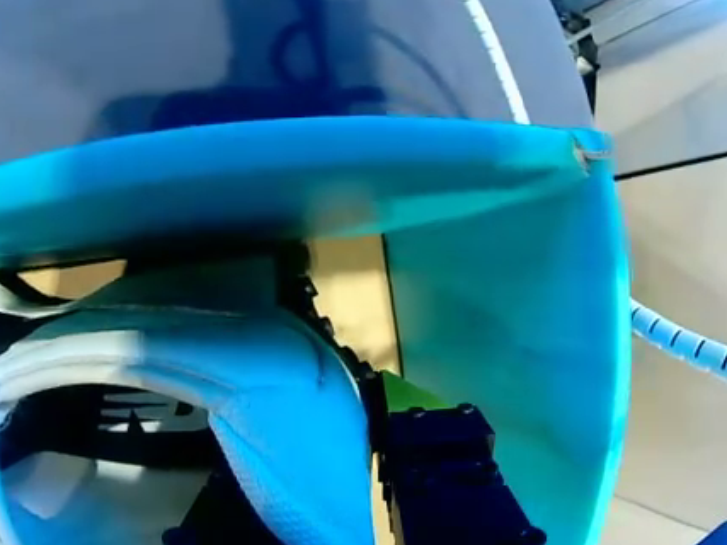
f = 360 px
[request] I need the depth offset of pixel (x=559, y=41) relative to pixel (x=230, y=4), please.
[reply] Pixel (x=559, y=41) sits 8.9 cm further back.
[request] From where this photo was taken, how far away is pixel (x=103, y=62)?
[reply] Pixel (x=103, y=62) sits about 14.2 cm away.
[request] What is the depth value of pixel (x=513, y=300)?
[reply] The depth is 10.3 cm.
[request] depth from camera for pixel (x=472, y=336)
[reply] Maybe 12.9 cm.
[request] From this vantage point, how far off is pixel (x=385, y=353)?
[reply] It's about 19.7 cm away.
[request] From where this photo was taken, how far away is pixel (x=404, y=142)?
[reply] The camera is 5.1 cm from pixel (x=404, y=142).
